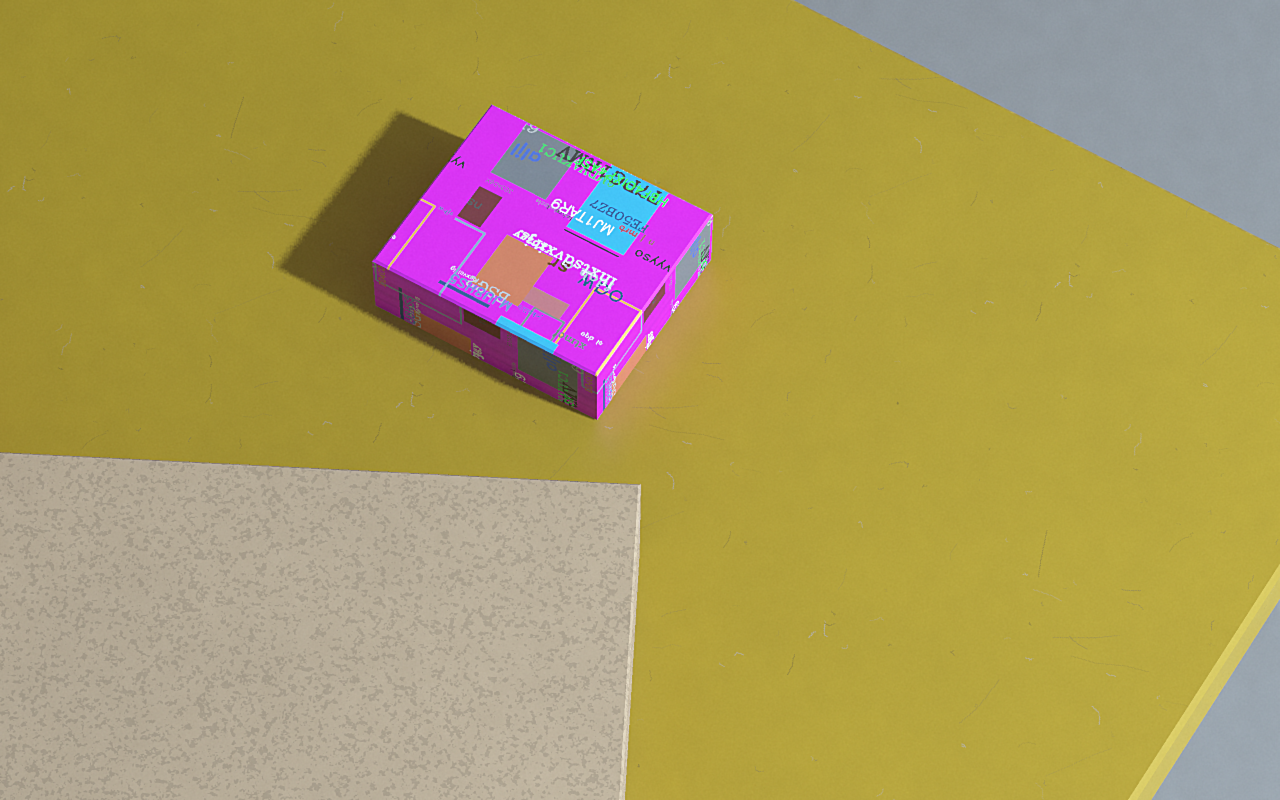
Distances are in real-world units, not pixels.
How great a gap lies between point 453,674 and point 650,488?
0.395 feet

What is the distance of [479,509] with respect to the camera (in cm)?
134.8

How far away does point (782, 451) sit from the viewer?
1.414 m

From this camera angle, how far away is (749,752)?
135.5 centimetres

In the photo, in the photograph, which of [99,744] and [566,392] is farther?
[566,392]

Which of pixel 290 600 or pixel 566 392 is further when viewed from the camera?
pixel 566 392

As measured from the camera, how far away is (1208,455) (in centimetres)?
141.5

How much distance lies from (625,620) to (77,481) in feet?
0.585

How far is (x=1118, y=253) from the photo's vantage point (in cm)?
145.6

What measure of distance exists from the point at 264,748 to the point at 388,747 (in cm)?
3.7

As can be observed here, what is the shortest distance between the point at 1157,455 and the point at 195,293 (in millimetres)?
324

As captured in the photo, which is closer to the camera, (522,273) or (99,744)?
(99,744)

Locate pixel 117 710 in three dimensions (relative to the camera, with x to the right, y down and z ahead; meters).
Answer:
(-0.158, 0.094, 1.309)

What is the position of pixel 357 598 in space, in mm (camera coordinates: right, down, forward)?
(-87, 61, 1331)

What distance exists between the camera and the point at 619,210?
142.9 centimetres

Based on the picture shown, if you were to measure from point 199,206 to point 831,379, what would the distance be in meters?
0.223

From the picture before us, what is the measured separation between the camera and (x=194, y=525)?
1344 mm

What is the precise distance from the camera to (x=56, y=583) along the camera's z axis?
1332mm

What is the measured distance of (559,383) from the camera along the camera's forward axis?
1413 millimetres

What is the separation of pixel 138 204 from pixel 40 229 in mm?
34

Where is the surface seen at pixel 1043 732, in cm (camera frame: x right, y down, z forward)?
(12.7, 10.5, 136.0)
